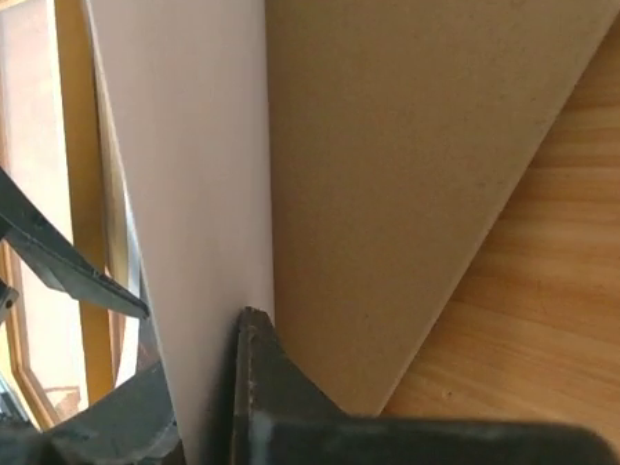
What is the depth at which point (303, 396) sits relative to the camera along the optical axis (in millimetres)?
88

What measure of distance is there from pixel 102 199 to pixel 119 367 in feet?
0.390

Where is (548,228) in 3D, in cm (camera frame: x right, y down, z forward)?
(5.7, -0.1, 14.8)

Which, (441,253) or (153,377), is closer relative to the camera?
(153,377)

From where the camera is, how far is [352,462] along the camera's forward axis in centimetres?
3.2

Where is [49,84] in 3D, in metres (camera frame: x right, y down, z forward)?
(-0.213, -0.121, 0.466)

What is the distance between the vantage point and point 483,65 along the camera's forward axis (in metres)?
0.148

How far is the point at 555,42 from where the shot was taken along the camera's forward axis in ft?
0.442

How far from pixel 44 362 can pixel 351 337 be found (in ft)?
1.653

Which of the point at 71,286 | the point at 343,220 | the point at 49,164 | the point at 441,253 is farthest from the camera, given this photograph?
the point at 49,164

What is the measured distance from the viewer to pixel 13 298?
0.341m

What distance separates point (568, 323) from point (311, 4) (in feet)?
0.385

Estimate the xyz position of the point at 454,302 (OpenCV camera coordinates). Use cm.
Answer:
(4.1, 2.0, 17.4)

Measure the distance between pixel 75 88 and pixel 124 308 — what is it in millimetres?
138

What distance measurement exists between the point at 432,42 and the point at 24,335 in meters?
0.643

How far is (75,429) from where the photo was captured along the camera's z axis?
72 mm

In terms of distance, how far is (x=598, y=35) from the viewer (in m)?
0.128

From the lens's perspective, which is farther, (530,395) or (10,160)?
(10,160)

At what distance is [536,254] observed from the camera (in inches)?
5.97

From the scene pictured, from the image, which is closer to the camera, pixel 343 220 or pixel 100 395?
pixel 343 220

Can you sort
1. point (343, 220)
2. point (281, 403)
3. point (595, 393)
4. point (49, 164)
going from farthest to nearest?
point (49, 164)
point (343, 220)
point (595, 393)
point (281, 403)

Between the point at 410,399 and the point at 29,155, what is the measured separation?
478 millimetres

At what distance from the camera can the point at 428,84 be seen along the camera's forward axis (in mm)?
160
